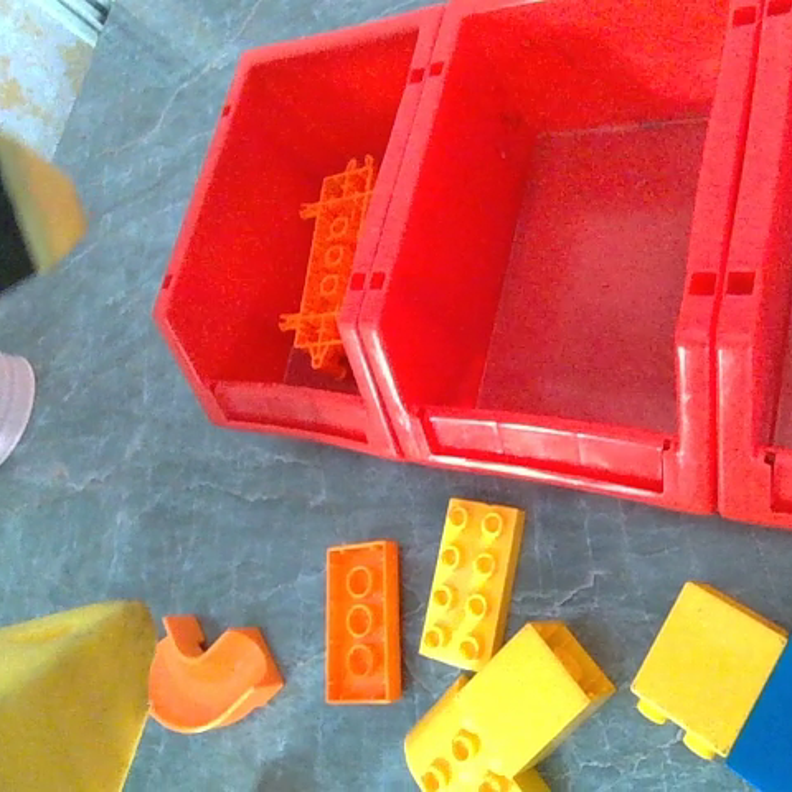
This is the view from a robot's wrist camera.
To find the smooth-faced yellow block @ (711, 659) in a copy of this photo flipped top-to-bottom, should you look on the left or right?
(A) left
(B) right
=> B
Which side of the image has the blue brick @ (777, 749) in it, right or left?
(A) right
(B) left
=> A
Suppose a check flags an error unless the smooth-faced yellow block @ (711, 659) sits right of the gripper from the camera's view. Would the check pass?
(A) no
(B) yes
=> B
